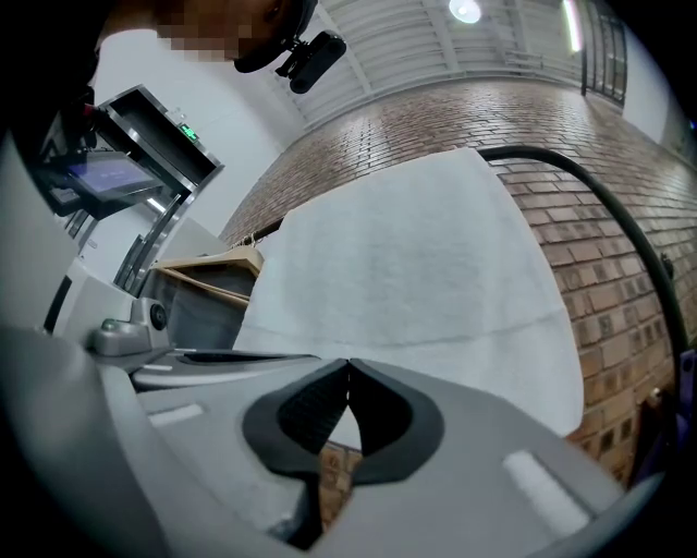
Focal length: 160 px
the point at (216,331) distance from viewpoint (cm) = 32.4
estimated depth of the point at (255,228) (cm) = 109.1
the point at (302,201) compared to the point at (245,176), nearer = point at (302,201)
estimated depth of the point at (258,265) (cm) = 43.6
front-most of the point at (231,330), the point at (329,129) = point at (231,330)
